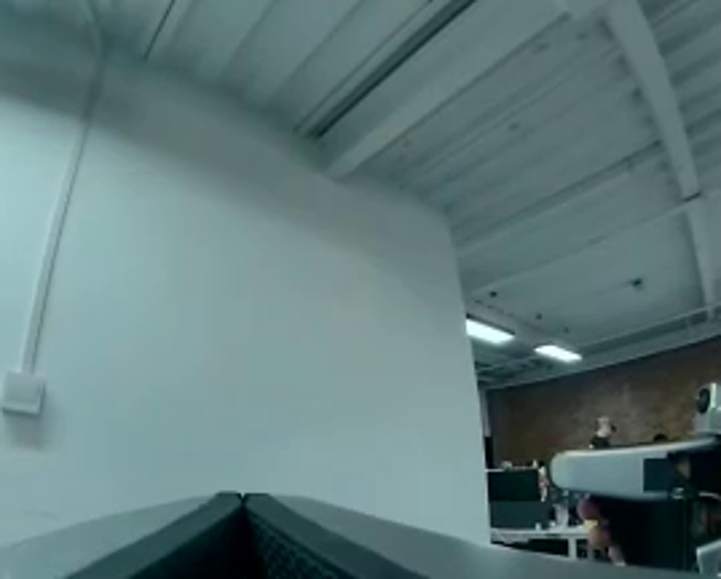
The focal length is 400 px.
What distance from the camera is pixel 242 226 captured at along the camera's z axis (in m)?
1.355

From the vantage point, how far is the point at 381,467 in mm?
1450

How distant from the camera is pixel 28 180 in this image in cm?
84.4

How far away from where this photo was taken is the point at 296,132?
1.795 meters

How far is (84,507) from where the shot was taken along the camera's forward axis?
713 millimetres

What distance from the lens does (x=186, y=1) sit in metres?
1.138

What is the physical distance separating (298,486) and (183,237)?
86.3 centimetres

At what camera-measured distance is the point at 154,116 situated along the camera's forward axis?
4.071 feet

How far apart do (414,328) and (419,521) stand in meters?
0.822

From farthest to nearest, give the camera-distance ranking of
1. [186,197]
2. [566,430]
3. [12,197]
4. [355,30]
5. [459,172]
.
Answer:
[566,430]
[459,172]
[355,30]
[186,197]
[12,197]

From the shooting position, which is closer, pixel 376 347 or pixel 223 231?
pixel 223 231

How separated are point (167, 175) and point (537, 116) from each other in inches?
69.63

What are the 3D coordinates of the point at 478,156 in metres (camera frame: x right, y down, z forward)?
(0.659, -0.714, 2.213)

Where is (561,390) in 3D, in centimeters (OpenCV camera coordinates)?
(283.5, 135.7, 558.3)

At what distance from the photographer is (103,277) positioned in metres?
0.930

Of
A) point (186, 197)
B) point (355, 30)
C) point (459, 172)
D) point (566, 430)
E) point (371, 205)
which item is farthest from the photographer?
point (566, 430)

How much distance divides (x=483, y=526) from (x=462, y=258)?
1.952 metres

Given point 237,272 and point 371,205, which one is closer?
point 237,272

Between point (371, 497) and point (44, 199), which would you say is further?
point (371, 497)

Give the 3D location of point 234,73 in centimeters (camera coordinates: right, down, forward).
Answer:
(-47.4, -89.3, 148.2)

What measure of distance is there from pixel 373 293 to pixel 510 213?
148.6 cm

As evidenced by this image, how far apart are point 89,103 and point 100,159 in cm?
24.1

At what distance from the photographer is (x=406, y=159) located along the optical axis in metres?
2.161
